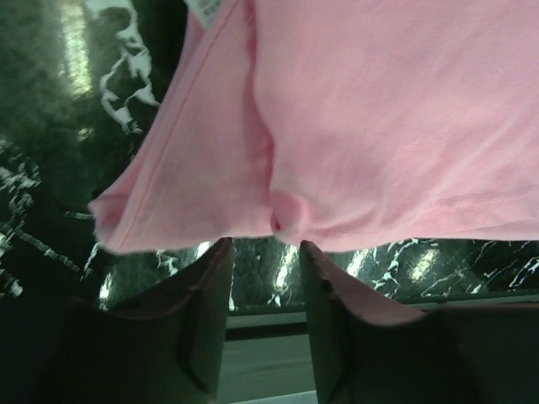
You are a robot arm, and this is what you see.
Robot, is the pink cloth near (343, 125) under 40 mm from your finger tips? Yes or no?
no
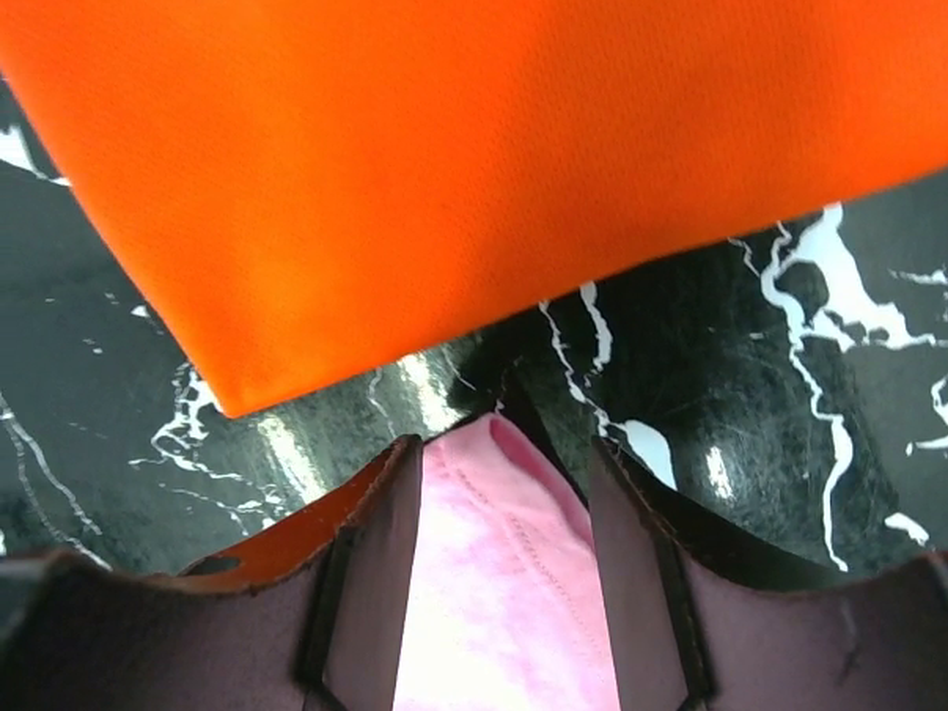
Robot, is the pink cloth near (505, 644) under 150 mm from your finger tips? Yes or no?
yes
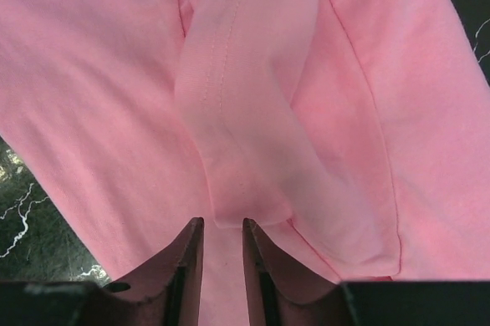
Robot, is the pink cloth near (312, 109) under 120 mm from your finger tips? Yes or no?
yes
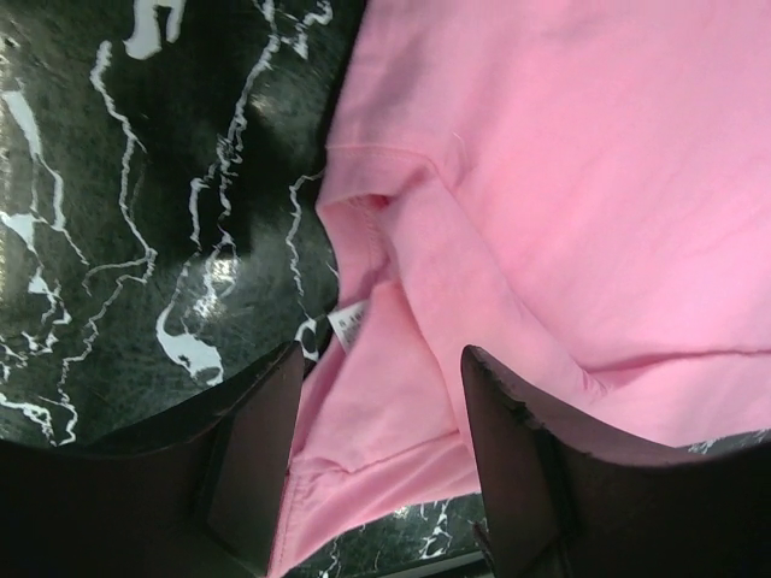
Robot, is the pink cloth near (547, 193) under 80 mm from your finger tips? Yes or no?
no
